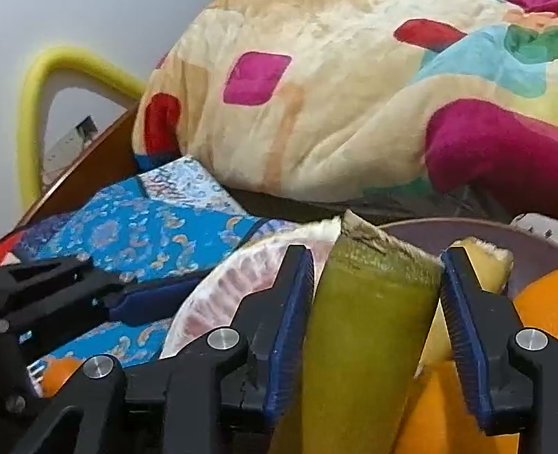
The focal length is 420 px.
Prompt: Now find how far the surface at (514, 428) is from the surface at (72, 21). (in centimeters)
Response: 144.3 centimeters

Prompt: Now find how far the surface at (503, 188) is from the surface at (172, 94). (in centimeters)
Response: 52.4 centimeters

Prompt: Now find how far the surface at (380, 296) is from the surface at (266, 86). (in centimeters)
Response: 45.1 centimeters

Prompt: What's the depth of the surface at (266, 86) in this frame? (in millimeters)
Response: 510 millimeters

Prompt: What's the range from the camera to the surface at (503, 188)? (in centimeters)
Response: 32.3 centimeters

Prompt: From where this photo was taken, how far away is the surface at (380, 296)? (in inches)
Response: 4.1 inches

